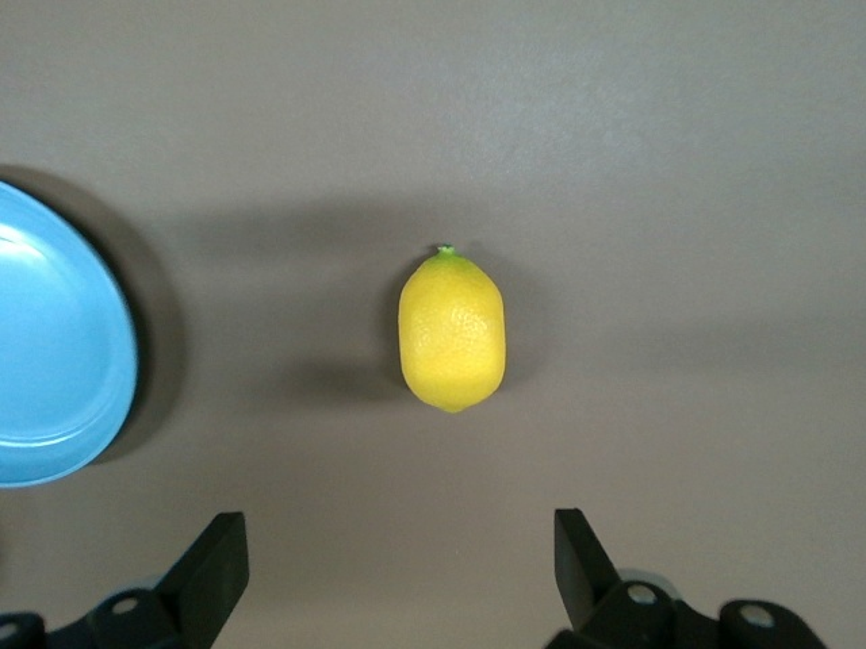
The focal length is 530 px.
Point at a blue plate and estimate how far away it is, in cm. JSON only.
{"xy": [68, 330], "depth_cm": 32.0}
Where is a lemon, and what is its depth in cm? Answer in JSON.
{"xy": [452, 311], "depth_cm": 26.5}
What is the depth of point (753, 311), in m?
0.315
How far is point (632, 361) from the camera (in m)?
0.327
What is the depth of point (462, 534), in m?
0.367
